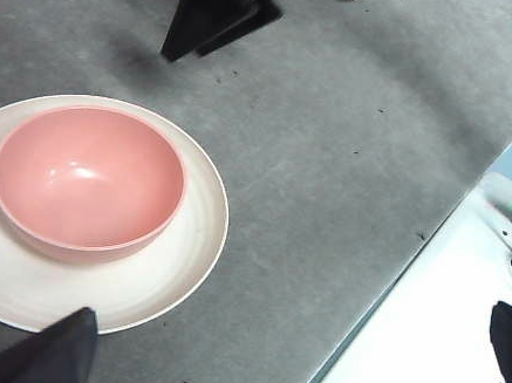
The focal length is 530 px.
Relative to the jaws, the side-to-side position of the plate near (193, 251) is 0.08 m left.
To line up with the bowl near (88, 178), the gripper must shift left.
The z-distance from the camera to the plate is 0.40 m.
